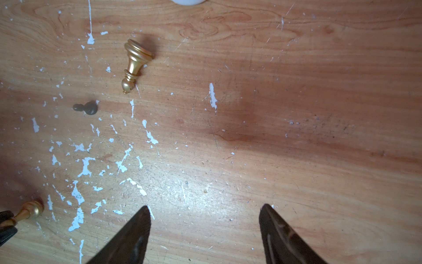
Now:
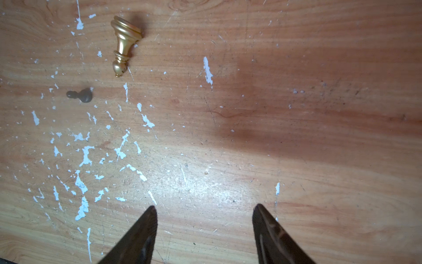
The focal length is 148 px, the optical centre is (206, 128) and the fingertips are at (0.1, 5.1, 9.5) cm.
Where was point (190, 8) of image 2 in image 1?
[200, 38]
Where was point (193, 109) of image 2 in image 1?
[197, 130]
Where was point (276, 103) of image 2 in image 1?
[274, 132]
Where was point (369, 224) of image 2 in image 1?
[352, 247]
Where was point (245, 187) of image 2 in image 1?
[242, 207]
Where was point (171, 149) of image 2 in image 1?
[173, 166]
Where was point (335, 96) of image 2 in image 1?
[326, 129]
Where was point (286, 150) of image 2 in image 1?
[281, 175]
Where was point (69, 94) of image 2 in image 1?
[76, 107]
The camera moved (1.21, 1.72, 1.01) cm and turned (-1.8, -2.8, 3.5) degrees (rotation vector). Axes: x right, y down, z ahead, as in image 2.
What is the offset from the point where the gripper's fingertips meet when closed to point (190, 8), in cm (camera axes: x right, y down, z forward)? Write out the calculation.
In image 1: (200, 38)
Lens distortion: small, but non-square pixels can throw off triangulation
Depth ≈ 16.1 cm
Right of the camera ≈ -1.7 cm
Down from the camera ≈ -12.1 cm
From the fingertips = (right, down, depth) − fingertips = (-1.7, -12.1, 16.1) − (0.1, 5.1, 9.5) = (-1.8, -17.2, 6.6) cm
Would closing now pinch that exact spot? no
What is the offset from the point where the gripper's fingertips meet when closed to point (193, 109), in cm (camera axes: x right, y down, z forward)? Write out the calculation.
In image 1: (197, 130)
Lens distortion: small, but non-square pixels can throw off triangulation
Depth ≈ 16.9 cm
Right of the camera = (x − centre x) × depth / focal length = (193 − 206) × 16.9 / 148 = -1.5 cm
Down from the camera = (y − centre y) × depth / focal length = (109 − 128) × 16.9 / 148 = -2.2 cm
From the fingertips = (right, down, depth) − fingertips = (-1.5, -2.2, 16.9) − (0.1, 5.1, 9.5) = (-1.6, -7.3, 7.4) cm
Would closing now pinch that exact spot? no
